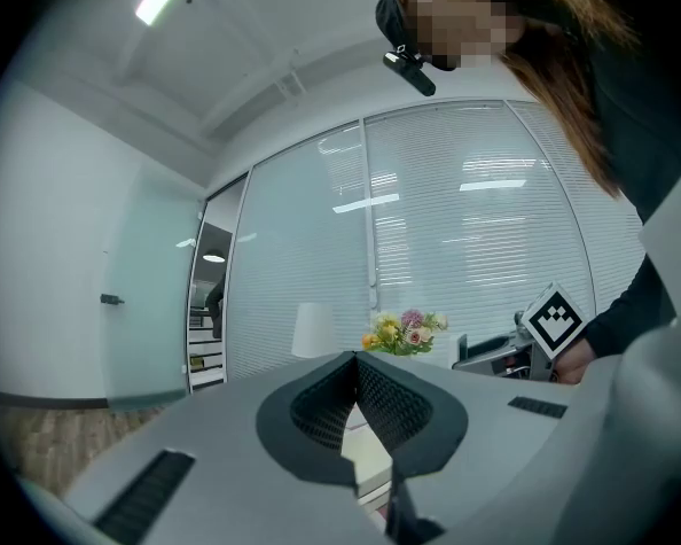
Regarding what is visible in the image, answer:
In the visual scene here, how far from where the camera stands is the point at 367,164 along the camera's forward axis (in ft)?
3.02

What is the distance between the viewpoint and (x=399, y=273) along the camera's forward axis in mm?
737

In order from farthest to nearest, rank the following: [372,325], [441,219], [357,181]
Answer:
1. [357,181]
2. [441,219]
3. [372,325]

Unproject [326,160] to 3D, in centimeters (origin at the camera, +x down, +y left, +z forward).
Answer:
(-78.0, 10.7, 107.9)

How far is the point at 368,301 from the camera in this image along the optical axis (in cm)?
77.1

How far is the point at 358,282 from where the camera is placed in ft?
2.66

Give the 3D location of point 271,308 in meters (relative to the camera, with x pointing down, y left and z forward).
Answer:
(0.213, 0.416, 1.001)

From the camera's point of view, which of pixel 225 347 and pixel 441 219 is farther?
pixel 225 347

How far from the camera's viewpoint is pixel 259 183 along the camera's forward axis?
134.4 cm

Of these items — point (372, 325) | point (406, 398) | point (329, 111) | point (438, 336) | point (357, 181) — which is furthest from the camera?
point (329, 111)

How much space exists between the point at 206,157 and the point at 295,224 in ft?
7.29

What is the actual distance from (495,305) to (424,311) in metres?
0.30

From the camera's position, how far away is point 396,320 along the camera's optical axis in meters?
0.52

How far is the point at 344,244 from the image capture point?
0.88 metres

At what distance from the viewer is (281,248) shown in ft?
3.48

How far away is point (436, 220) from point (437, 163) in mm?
360

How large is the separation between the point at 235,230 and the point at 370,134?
126.9 centimetres

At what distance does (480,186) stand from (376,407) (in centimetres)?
100.4

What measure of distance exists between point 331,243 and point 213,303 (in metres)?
1.22

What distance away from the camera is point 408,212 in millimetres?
774

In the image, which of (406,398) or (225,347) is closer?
(406,398)

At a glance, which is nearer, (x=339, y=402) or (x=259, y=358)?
(x=339, y=402)

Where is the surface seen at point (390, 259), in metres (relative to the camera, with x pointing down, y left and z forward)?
(-0.057, -0.226, 0.766)
